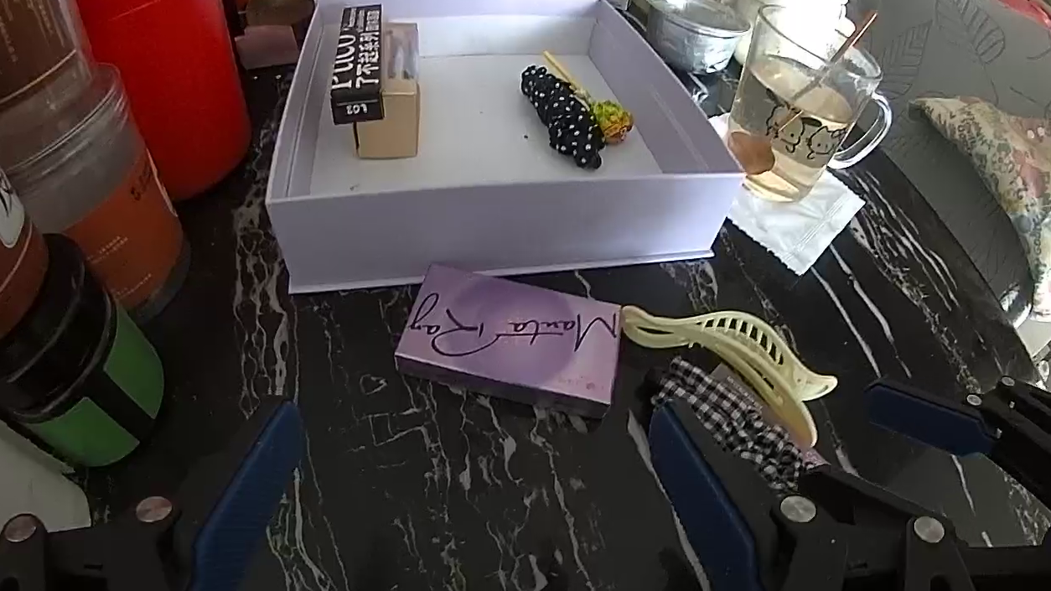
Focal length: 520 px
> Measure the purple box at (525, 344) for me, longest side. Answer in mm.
Probably 89 millimeters.
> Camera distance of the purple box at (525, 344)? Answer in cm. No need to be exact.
Estimated at 21 centimeters.
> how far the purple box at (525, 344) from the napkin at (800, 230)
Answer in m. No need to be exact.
0.21 meters
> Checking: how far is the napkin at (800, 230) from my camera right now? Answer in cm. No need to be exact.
Approximately 28 centimeters.
